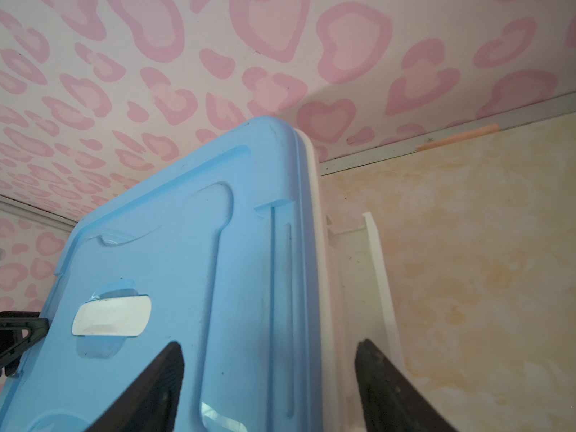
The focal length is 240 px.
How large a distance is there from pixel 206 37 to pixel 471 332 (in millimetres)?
354

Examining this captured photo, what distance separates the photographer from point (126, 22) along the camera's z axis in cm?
22.7

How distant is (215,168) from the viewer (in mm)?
176

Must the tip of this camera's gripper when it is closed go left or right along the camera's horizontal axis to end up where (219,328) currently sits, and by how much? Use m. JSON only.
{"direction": "left", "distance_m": 0.025}

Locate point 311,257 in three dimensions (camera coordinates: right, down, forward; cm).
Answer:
(1.1, 2.0, 12.4)

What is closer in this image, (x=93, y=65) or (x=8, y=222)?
(x=93, y=65)

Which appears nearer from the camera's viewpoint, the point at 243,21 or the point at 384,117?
the point at 243,21

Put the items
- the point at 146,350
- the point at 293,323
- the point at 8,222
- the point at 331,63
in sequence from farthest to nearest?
1. the point at 8,222
2. the point at 331,63
3. the point at 146,350
4. the point at 293,323

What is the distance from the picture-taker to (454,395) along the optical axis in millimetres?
211

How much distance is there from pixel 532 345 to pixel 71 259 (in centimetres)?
45.3

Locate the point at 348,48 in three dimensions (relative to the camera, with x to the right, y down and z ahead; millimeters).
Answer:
(57, -152, 240)

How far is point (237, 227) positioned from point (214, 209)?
2.4cm

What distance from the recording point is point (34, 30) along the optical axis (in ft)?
0.776

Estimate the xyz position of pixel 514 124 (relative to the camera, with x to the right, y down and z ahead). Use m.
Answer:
(0.236, -0.091, 0.277)

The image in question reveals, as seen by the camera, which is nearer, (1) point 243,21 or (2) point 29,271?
(1) point 243,21

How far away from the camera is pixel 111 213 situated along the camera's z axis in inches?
9.83

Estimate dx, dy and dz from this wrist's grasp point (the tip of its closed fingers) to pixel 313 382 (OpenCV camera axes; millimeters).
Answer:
(20, 11, 3)

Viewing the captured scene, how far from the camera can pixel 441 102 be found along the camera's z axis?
0.941 ft

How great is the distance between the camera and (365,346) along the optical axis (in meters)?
0.091

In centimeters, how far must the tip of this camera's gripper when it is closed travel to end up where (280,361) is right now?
1.3

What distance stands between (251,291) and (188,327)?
1.73 inches

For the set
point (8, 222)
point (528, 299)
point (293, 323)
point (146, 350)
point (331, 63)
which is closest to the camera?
point (293, 323)

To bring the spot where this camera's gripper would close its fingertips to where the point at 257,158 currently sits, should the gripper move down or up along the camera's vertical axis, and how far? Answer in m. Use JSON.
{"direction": "up", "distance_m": 0.084}

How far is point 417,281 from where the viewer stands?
254 millimetres

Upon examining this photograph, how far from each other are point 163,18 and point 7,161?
1.754 feet

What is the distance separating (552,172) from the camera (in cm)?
23.8

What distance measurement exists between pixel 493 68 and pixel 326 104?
15.6 centimetres
